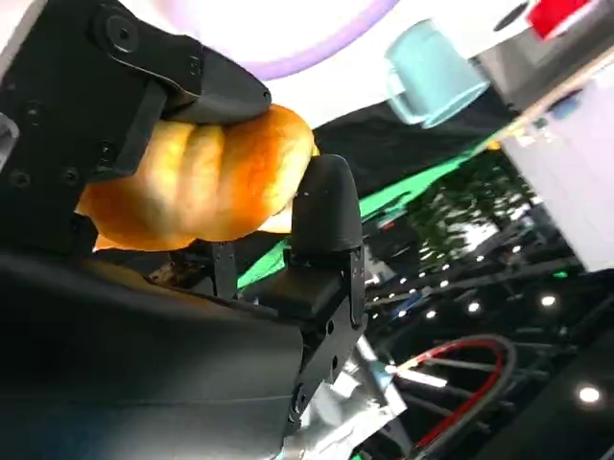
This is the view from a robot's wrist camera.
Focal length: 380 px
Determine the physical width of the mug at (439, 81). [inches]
4.3in.

